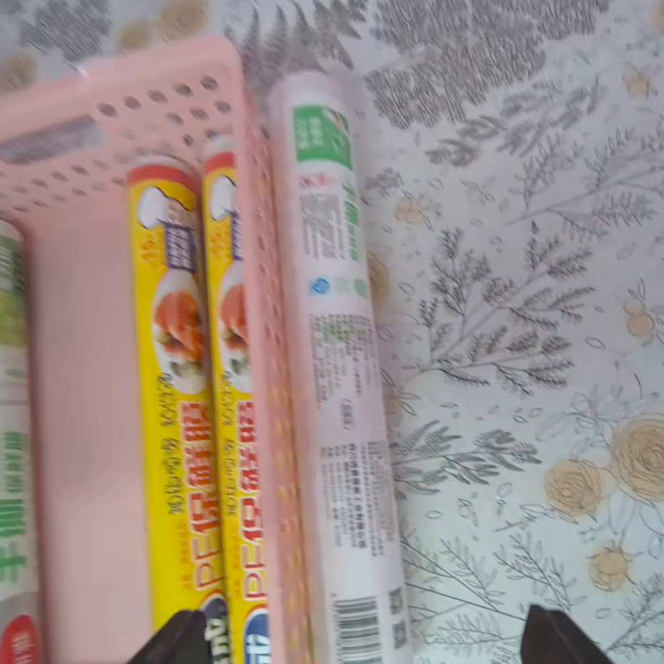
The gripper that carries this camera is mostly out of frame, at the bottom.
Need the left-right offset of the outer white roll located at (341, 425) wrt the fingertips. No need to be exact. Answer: About 12mm to the left.
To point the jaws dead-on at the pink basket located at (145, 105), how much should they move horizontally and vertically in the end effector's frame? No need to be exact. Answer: Shift 119mm to the left and 106mm up.
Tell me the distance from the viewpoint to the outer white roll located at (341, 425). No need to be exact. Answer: Maybe 216mm.
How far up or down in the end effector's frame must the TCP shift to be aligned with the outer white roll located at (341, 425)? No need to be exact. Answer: You'd move 24mm down.
